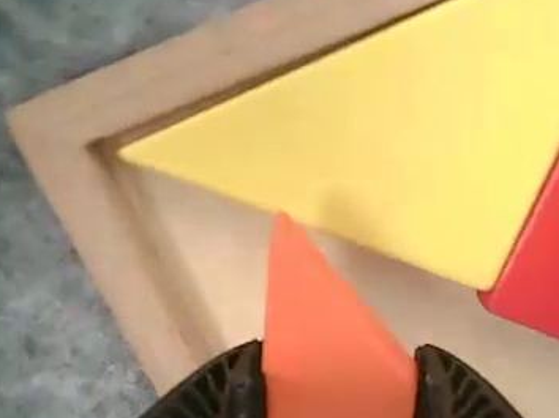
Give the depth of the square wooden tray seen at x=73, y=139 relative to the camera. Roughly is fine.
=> 0.13 meters
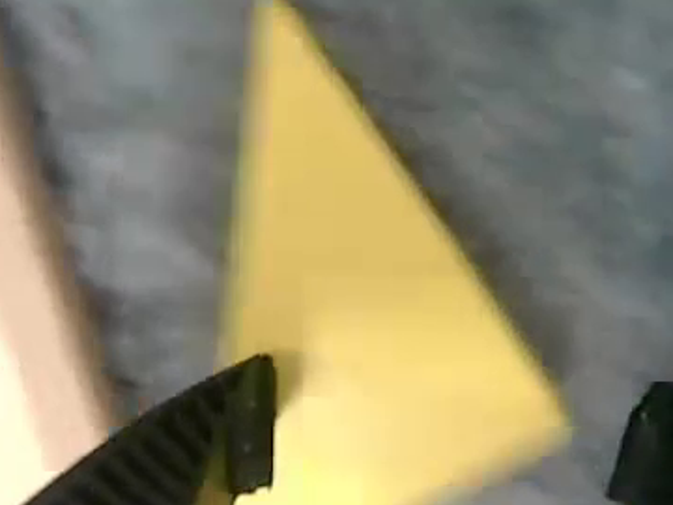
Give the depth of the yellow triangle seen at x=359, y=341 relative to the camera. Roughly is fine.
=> 0.12 meters
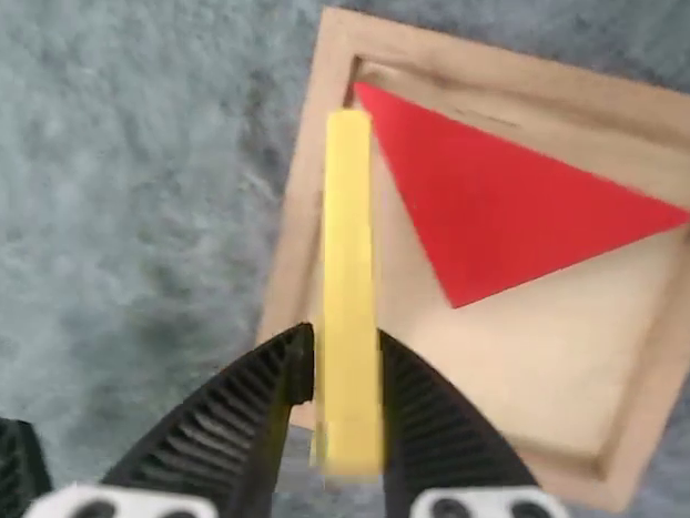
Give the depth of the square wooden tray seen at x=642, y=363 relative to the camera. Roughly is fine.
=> 0.15 meters
